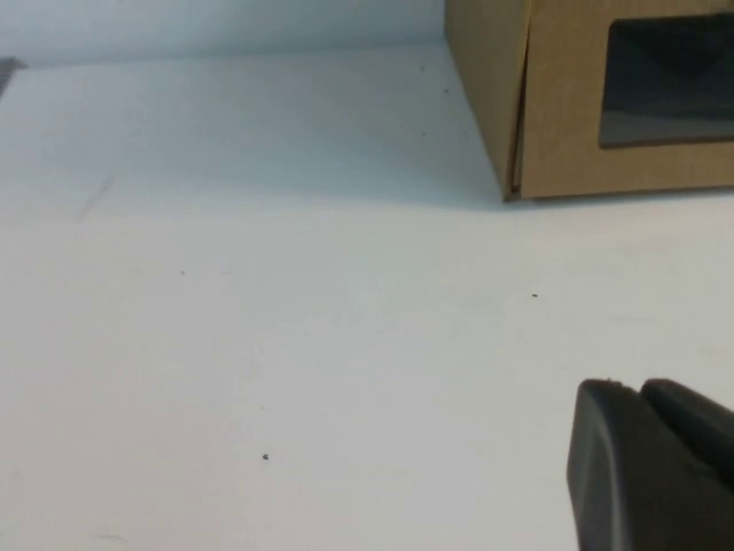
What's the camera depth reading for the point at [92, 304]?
As far as I can tell, the point at [92, 304] is 38.0 cm from the camera.
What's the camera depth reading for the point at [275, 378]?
As far as I can tell, the point at [275, 378] is 32.7 cm from the camera.
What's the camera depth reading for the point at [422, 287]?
As far as I can tell, the point at [422, 287] is 37.6 cm from the camera.
